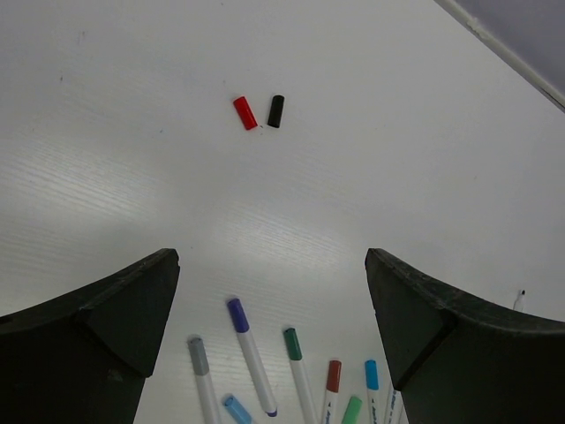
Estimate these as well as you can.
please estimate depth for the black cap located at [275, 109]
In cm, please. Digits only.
34.1

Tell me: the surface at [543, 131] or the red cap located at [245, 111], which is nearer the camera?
red cap located at [245, 111]

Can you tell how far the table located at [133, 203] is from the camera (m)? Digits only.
0.288

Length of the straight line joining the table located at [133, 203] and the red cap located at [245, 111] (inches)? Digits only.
5.2

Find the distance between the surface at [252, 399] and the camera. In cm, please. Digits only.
33.0

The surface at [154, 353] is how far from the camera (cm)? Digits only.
12.3

